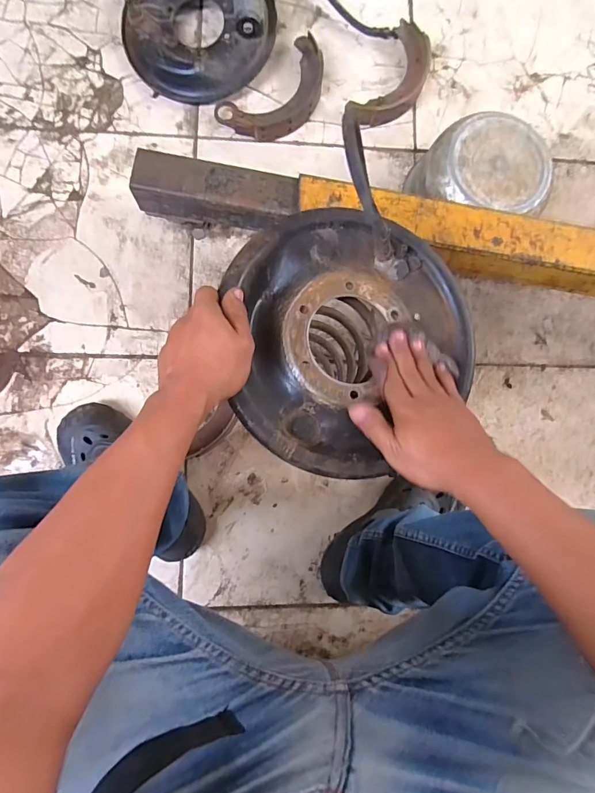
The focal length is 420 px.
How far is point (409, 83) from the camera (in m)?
0.767
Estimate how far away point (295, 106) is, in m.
0.750
